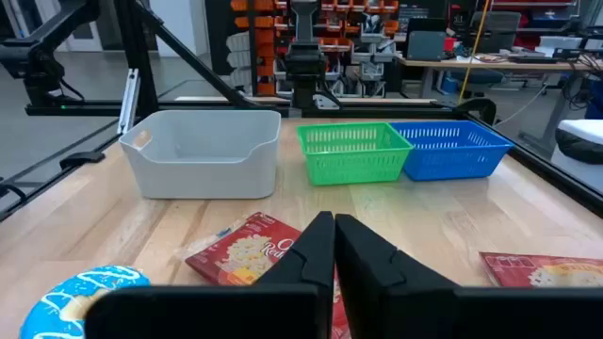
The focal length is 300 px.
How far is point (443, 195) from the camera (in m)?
0.415
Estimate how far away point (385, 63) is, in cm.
231.8
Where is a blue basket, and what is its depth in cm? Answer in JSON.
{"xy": [459, 151], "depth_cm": 42.4}
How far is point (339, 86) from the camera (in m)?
2.396
